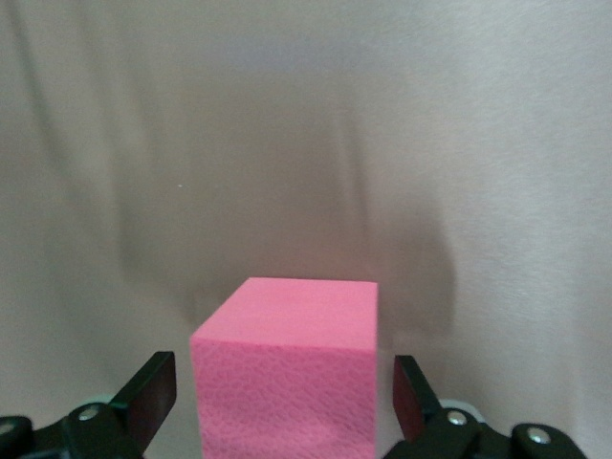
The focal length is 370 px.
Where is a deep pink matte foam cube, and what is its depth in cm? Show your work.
Pixel: (283, 358)
Endpoints: (194, 368), (375, 368)
Apparent size = 375 - 194 = 181 px
Real size ~ 5.8 cm
Depth = focal length * real size / apparent size = 370 * 5.8 / 181 = 11.9 cm
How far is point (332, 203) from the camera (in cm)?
16.2
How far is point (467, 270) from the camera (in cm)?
15.3
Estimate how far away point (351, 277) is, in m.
0.17
